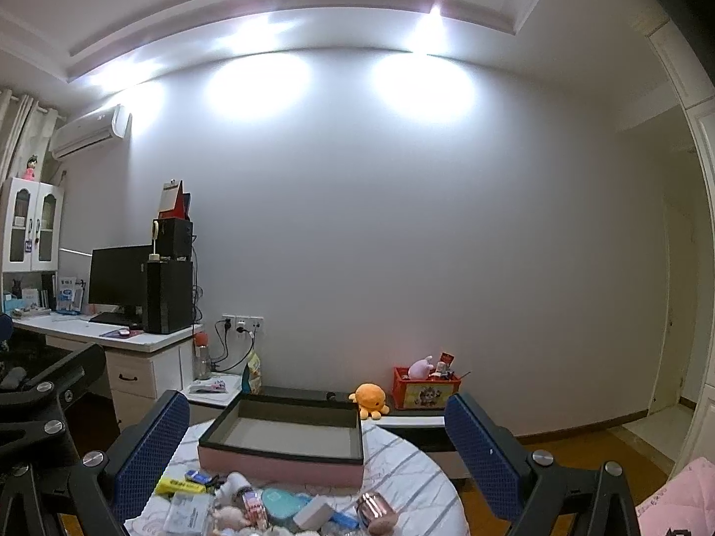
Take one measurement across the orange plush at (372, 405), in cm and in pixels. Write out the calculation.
Physical size ≈ 18.4 cm
Endpoints: (360, 384), (380, 418)
Apparent size = √((380 - 360)² + (418 - 384)²) = 39 px
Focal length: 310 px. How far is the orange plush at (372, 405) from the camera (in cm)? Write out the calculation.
Distance = focal length · physical size / apparent size = 310 · 18.4 / 39 = 146.3 cm
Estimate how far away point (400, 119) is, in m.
1.488
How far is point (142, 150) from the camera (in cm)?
166.1
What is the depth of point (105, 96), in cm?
167.6
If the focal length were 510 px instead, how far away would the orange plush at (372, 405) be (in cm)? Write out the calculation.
Distance = focal length · physical size / apparent size = 510 · 18.4 / 39 = 240.6 cm
